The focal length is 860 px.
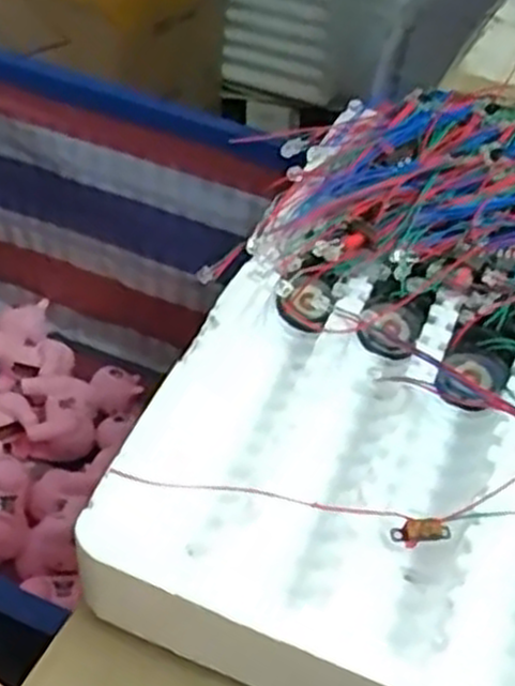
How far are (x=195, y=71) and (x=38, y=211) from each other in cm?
54.8

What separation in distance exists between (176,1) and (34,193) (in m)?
0.448

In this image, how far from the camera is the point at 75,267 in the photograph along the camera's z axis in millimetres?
1227

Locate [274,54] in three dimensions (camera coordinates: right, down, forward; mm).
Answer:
(31, -538, 1691)

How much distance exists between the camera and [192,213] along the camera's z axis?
1.081 metres

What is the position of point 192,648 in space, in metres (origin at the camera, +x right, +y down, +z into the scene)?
(-0.018, 0.086, 0.234)

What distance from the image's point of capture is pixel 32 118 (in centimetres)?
111.3

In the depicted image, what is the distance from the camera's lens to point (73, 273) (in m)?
1.238

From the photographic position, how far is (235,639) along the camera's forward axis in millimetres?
218

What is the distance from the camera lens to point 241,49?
1722 mm

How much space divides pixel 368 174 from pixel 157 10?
1.171 m

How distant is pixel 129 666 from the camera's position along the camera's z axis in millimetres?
252

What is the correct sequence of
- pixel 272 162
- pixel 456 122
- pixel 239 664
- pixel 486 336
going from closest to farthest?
pixel 239 664
pixel 486 336
pixel 456 122
pixel 272 162

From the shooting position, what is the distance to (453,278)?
1.048ft

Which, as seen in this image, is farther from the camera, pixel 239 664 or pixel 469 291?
pixel 469 291

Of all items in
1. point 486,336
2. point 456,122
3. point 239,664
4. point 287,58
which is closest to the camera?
point 239,664

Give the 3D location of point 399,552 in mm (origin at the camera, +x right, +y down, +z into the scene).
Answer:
(45, 66, 266)

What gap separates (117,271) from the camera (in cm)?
119.2

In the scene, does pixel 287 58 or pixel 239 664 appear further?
pixel 287 58

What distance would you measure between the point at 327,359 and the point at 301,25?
1.466 m

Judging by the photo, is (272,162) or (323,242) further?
(272,162)

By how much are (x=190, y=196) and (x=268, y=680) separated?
0.880m
